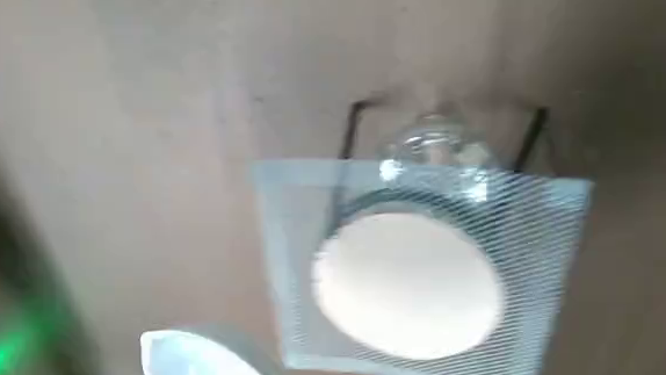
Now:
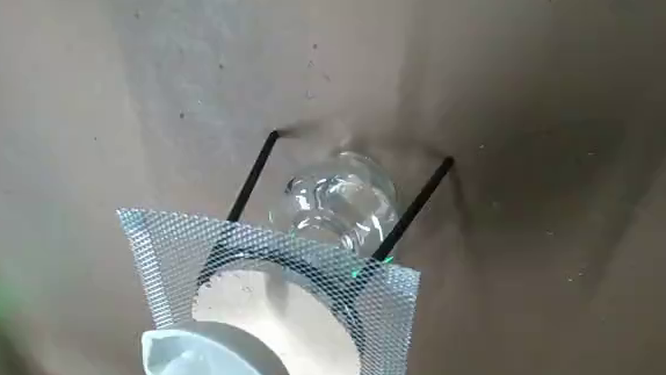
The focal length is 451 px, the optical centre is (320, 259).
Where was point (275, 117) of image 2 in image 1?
[357, 89]
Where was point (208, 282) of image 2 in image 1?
[336, 234]
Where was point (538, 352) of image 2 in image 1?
[637, 308]
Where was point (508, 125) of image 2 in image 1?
[607, 66]
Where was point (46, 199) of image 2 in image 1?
[113, 204]
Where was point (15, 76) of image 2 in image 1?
[87, 80]
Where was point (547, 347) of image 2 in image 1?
[646, 302]
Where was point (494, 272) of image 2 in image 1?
[589, 226]
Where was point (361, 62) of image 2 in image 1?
[449, 19]
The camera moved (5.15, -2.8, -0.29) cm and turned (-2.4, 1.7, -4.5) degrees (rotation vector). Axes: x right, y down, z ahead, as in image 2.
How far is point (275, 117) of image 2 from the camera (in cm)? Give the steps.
Match in image 1: (357, 89)
Lens distortion: small
Without the rotation = (357, 89) rotated by (2.4, -1.7, 4.5) degrees = (358, 71)
Disparity in x = 358 - 275 = 83 px
Pixels from centre = 358 - 320 = 38 px
Depth = (focal length * move right - pixels from centre * move ahead) / disparity = (451 * 5.15 - 38 * (-0.29)) / 83 = (2322.65 - (-11.02)) / 83 = 2333.67 / 83 = 28.1 cm
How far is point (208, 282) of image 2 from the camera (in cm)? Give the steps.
Match in image 1: (336, 234)
Lens distortion: small
Without the rotation = (336, 234) rotated by (2.4, -1.7, 4.5) degrees = (325, 216)
Disparity in x = 325 - 208 = 117 px
Pixels from centre = 325 - 320 = 5 px
Depth = (focal length * move right - pixels from centre * move ahead) / disparity = (451 * 5.15 - 5 * (-0.29)) / 117 = (2322.65 - (-1.45)) / 117 = 2324.1 / 117 = 19.9 cm
